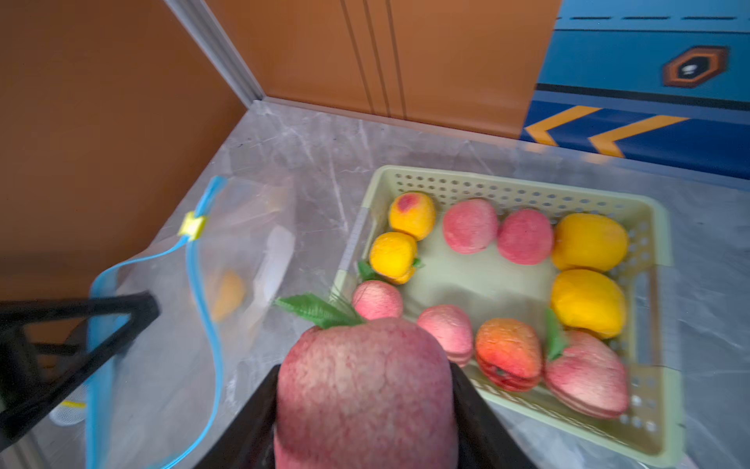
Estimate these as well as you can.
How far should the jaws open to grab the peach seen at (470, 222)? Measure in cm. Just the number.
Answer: 6.3
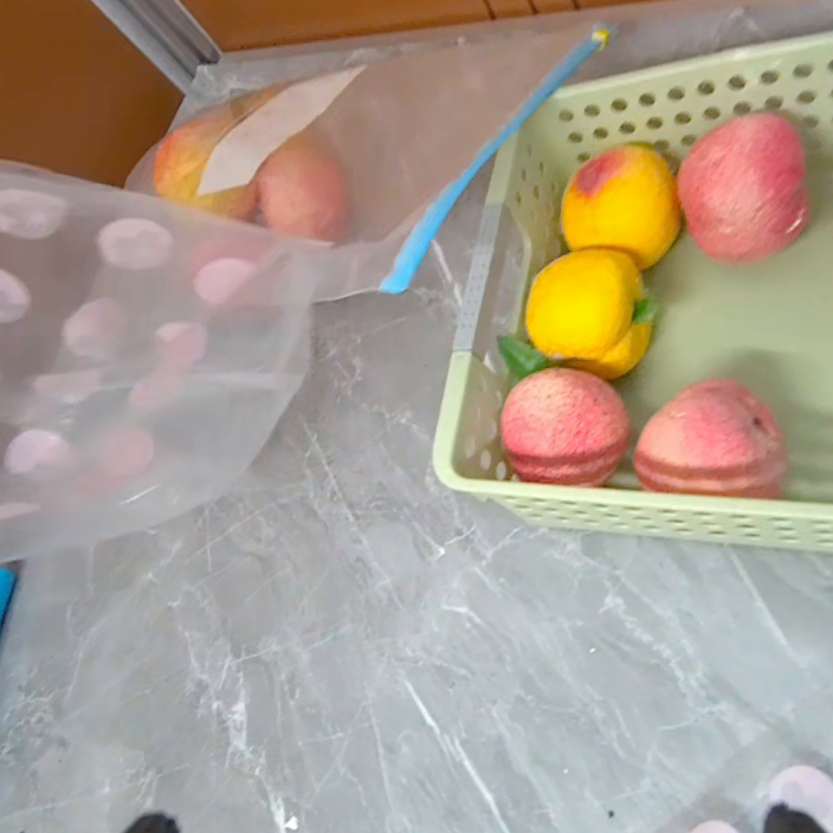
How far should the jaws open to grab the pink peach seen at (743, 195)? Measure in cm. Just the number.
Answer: 5.6
